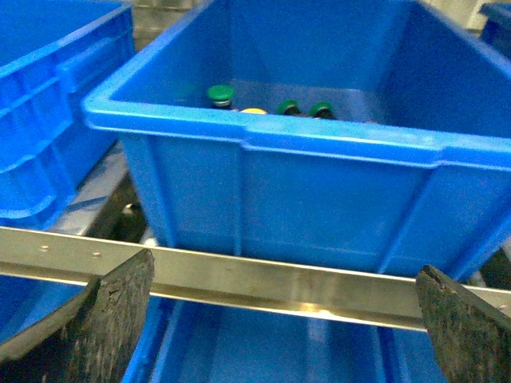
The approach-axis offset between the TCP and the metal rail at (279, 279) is 12.7 cm.
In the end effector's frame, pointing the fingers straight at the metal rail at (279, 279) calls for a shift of 1.4 cm to the right and 13.3 cm down.
